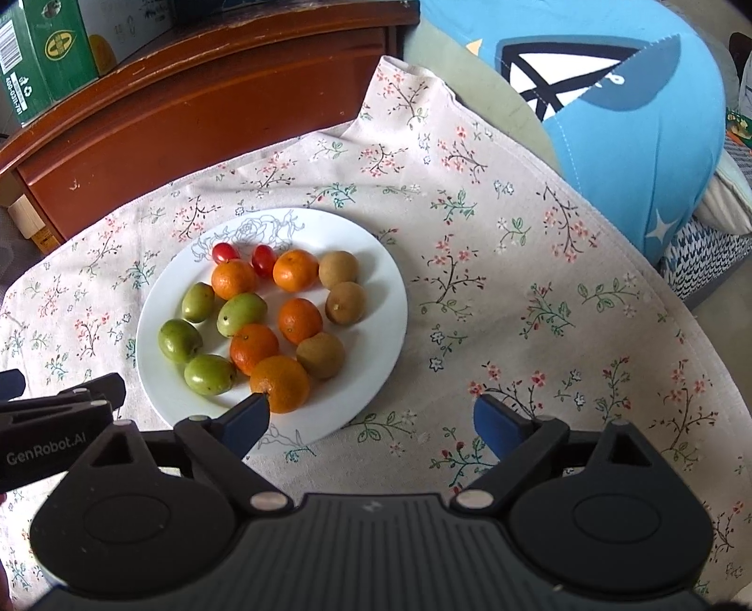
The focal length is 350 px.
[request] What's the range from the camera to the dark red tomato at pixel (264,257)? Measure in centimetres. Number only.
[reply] 25.2
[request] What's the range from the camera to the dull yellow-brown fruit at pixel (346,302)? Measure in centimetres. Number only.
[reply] 22.5
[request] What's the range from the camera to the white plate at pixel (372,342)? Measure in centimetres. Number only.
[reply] 22.6
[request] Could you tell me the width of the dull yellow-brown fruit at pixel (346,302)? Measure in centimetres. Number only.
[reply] 2.6
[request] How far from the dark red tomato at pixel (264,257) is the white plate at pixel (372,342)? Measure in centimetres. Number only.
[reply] 10.4
